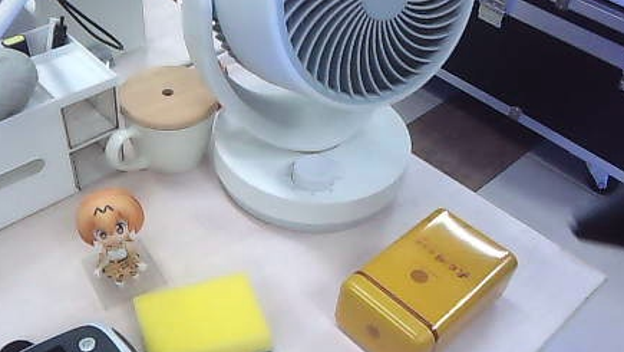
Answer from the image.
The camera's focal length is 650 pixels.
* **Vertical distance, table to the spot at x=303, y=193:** 5 cm.
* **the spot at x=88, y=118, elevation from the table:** 8 cm.
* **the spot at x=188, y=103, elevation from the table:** 8 cm.
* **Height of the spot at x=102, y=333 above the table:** 5 cm.
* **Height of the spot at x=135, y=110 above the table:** 8 cm.
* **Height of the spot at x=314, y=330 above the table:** 0 cm.
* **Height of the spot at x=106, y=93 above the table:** 10 cm.
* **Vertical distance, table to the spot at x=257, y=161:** 5 cm.
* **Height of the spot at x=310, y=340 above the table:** 0 cm.
